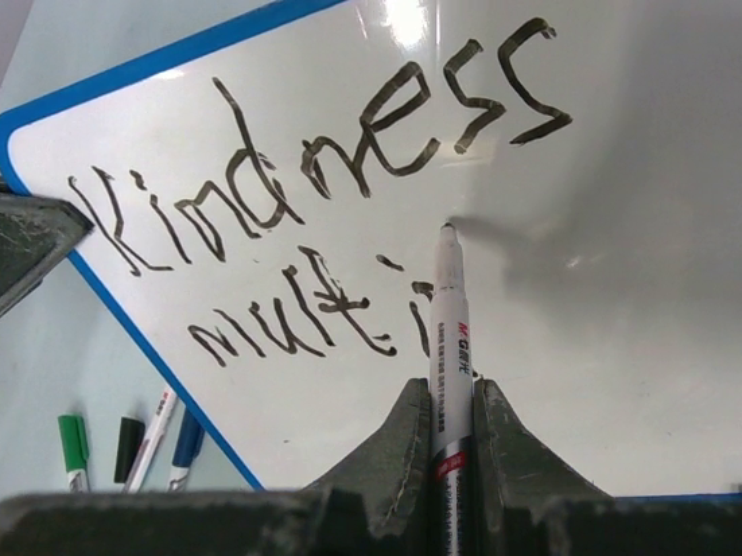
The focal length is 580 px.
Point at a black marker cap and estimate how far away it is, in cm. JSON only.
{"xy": [131, 438], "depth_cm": 37.0}
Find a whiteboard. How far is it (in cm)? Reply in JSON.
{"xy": [721, 174], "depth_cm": 14.7}
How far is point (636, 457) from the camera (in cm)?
21.7
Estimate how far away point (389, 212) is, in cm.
17.5
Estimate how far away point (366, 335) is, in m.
0.208
